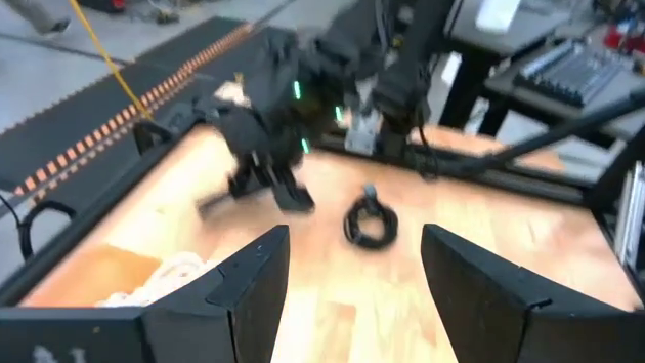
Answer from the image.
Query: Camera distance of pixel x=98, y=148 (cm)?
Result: 173.4 centimetres
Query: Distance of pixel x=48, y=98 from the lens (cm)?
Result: 204.1 centimetres
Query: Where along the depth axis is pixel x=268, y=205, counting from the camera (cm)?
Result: 47.9 centimetres
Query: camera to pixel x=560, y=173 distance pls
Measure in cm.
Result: 59.2 centimetres
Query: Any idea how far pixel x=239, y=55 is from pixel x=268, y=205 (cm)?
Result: 262.6 centimetres
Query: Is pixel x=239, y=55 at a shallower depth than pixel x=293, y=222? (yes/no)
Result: no
